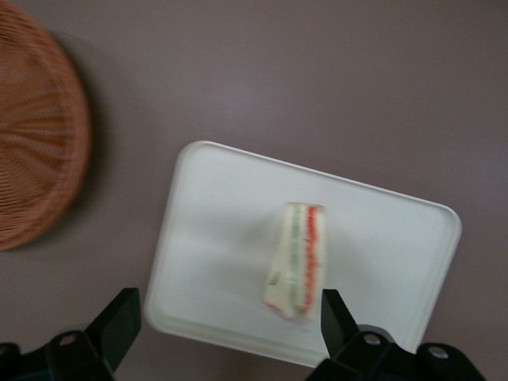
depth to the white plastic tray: 41.3 centimetres.
